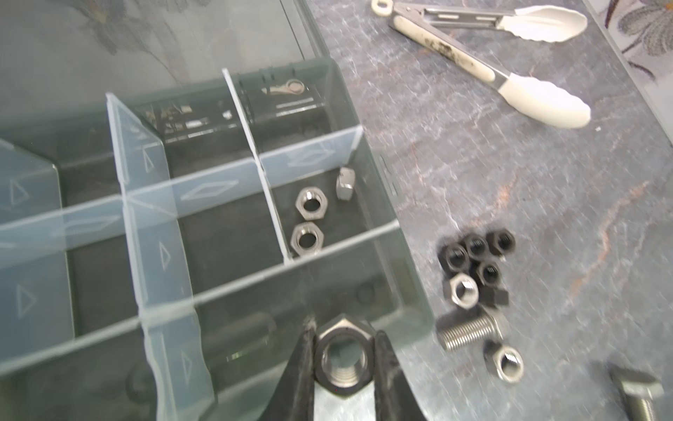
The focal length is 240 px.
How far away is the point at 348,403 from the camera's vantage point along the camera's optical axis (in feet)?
0.555

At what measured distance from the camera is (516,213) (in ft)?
0.745

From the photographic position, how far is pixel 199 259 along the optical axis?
0.574 ft

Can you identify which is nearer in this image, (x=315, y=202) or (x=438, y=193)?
(x=315, y=202)

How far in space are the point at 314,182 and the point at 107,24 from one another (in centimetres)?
23.4

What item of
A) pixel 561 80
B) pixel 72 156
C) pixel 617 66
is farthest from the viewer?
pixel 617 66

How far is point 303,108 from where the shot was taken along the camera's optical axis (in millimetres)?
215

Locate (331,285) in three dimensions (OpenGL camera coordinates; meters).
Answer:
(-0.010, -0.057, -0.185)

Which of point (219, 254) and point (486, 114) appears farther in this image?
point (486, 114)

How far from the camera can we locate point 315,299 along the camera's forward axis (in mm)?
181

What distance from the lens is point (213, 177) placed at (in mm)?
143

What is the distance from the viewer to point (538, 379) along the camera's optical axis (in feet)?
0.633

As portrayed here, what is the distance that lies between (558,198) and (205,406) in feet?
1.110

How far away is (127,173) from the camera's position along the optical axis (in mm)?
133

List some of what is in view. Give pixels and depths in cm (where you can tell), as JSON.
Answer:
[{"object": "organizer box", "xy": [386, 277], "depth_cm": 19.1}, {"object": "silver hex nut", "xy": [344, 364]}]

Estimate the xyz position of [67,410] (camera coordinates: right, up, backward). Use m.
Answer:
(-0.172, -0.118, -0.146)

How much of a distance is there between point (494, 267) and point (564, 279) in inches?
3.16

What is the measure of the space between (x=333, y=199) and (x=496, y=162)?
172 millimetres
